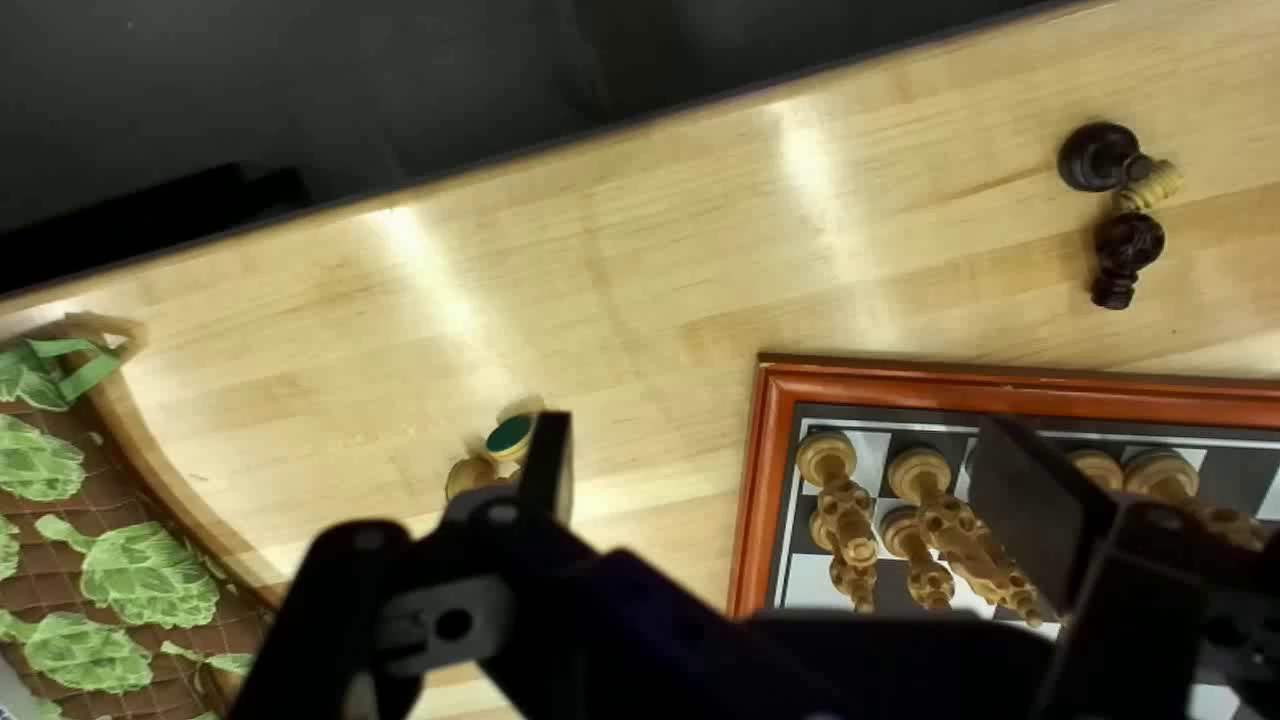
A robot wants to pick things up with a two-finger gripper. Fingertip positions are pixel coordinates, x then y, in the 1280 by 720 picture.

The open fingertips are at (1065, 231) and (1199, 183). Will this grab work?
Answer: Yes

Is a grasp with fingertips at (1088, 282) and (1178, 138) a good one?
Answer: No

